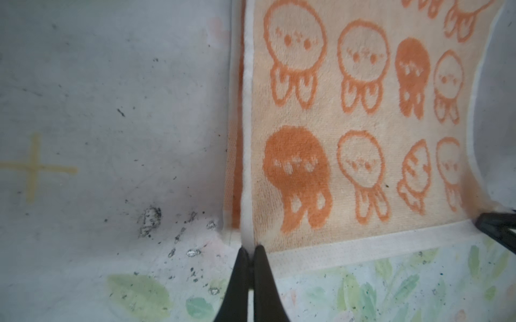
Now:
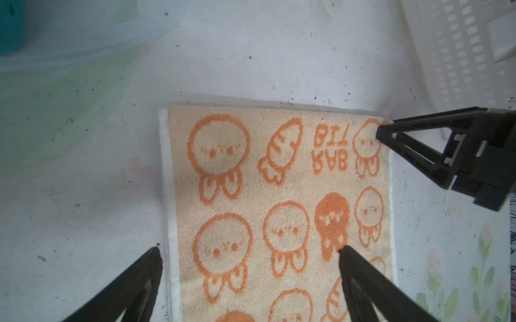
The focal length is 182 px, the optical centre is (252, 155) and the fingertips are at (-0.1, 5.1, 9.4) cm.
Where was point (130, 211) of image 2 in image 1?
[208, 83]
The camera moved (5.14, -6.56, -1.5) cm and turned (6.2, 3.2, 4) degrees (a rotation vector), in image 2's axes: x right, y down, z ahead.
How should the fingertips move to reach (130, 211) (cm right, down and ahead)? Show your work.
Same point in image 1: (208, 83)
Lens distortion: small
With the camera's turn undone = (208, 83) rotated by (-6.2, -3.2, -4) degrees = (195, 107)
Shift in y = 107 - 211 = -104 px
Pixels from centre = 107 - 155 = -48 px
Depth = (focal length * move down - pixels from centre * move ahead) / shift = (182 * (-6.56) - (-48) * (-1.5)) / (-104) = (-1193.92 - 72) / (-104) = -1265.92 / (-104) = 12.2 cm
Right of the camera: about -8.2 cm
Down from the camera: about 3.5 cm
From the fingertips = (right, down, depth) - fingertips = (-8.2, 3.5, 12.2) - (-0.1, 5.1, 9.4) = (-8.1, -1.6, 2.8) cm
Between the fingers? no
